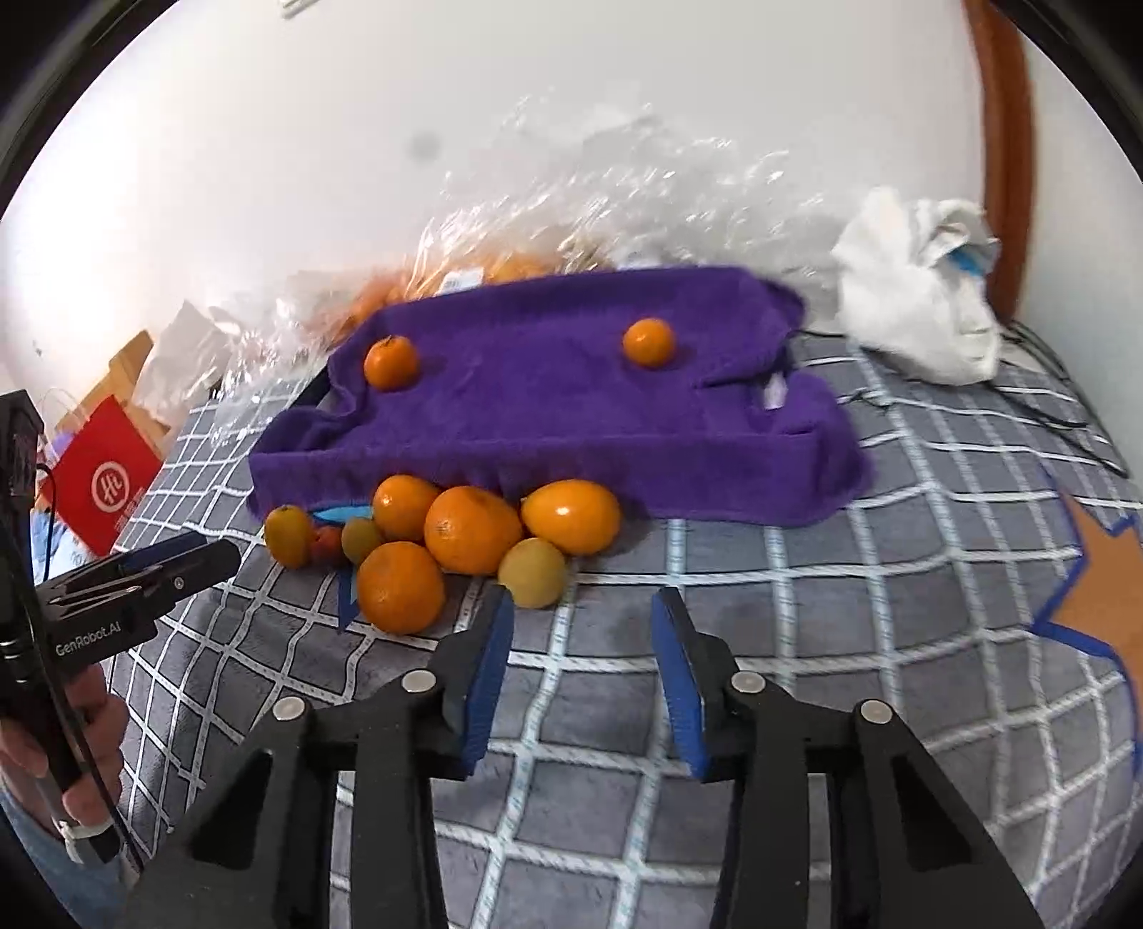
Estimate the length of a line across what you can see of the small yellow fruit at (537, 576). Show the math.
Real span ~ 2.7 cm
Endpoints: (514, 546), (555, 601)
Span in pixels = sqrt((555 - 514)**2 + (601 - 546)**2) = 69 px
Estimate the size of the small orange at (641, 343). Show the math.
Real span ~ 3.2 cm
Endpoints: (622, 343), (675, 343)
Span in pixels = 675 - 622 = 53 px
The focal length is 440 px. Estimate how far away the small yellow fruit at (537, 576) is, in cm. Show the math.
Depth = focal length * real span / span in pixels = 440 * 2.7 / 69 = 17.2 cm
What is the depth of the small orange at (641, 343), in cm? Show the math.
Depth = focal length * real span / span in pixels = 440 * 3.2 / 53 = 26.6 cm
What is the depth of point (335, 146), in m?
0.362
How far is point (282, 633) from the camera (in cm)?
17.7
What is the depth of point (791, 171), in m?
0.296
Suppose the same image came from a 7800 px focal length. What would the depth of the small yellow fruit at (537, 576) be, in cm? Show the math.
Depth = focal length * real span / span in pixels = 7800 * 2.7 / 69 = 305.2 cm
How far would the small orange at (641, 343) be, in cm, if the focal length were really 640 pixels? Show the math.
Depth = focal length * real span / span in pixels = 640 * 3.2 / 53 = 38.6 cm
